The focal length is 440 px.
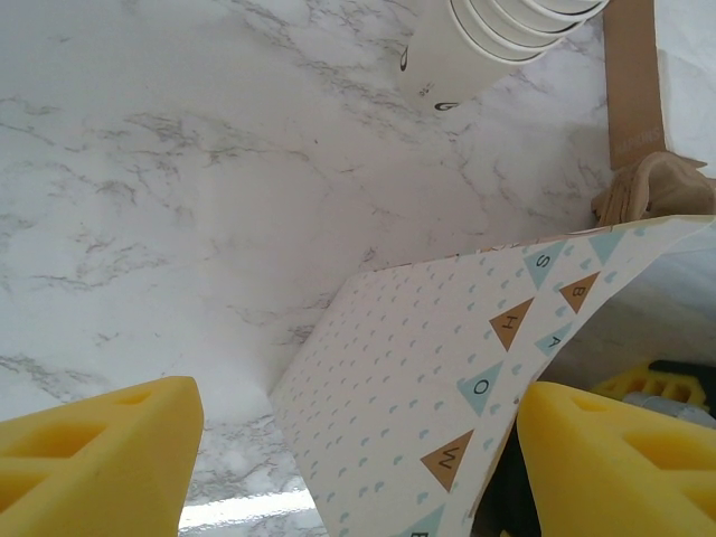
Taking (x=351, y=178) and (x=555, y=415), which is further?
(x=351, y=178)

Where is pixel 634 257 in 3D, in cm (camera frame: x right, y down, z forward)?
(6.8, -0.2, 10.5)

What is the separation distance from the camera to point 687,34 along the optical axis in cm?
43.9

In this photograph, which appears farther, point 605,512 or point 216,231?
point 216,231

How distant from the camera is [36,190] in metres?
0.286

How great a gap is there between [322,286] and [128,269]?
0.138 meters

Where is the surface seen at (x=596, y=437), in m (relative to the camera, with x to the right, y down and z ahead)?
(0.037, 0.026, 0.067)

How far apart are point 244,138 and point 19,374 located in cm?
21.8

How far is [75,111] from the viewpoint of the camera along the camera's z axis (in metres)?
0.298

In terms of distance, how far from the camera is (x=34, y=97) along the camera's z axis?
29.1 cm

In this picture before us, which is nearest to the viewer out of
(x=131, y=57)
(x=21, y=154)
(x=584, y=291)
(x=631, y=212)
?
(x=584, y=291)

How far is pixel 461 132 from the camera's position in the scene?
0.395 meters

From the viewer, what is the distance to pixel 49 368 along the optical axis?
278 millimetres

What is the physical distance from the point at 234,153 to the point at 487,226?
225mm

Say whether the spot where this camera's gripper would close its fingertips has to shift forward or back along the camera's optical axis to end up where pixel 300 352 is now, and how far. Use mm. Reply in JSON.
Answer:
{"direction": "forward", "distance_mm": 223}

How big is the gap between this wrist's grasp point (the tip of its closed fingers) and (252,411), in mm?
244

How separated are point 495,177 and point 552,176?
0.219ft

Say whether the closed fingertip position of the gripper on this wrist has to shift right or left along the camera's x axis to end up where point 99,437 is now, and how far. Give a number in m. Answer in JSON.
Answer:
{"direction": "left", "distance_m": 0.041}

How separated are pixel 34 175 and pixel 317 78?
21.6 centimetres

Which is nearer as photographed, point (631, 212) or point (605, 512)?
point (605, 512)

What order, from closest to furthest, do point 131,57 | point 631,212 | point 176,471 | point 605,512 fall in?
point 605,512, point 176,471, point 131,57, point 631,212

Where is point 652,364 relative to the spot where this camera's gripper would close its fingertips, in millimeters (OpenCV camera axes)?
(142, 17, 113)

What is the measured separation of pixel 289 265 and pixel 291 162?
81 millimetres

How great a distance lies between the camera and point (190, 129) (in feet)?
1.053

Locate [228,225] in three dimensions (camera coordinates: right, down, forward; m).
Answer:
(-0.094, -0.031, 0.323)

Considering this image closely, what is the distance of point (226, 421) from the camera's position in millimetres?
309

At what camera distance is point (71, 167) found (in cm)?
29.4
